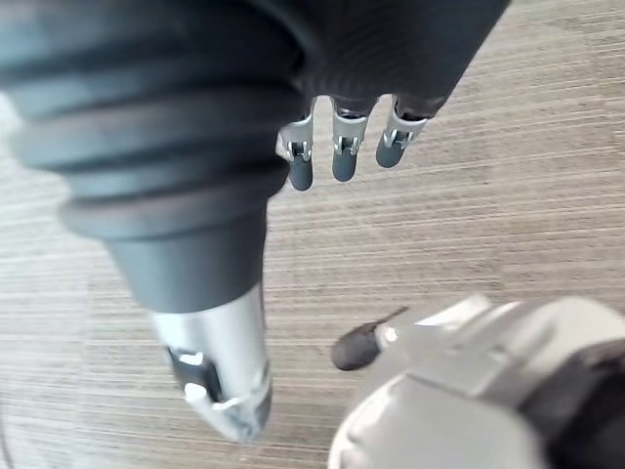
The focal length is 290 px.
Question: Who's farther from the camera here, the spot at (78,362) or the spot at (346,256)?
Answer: the spot at (78,362)

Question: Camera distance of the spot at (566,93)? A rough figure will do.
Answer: 63 cm

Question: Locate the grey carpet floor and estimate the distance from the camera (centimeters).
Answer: (487,244), 63 cm

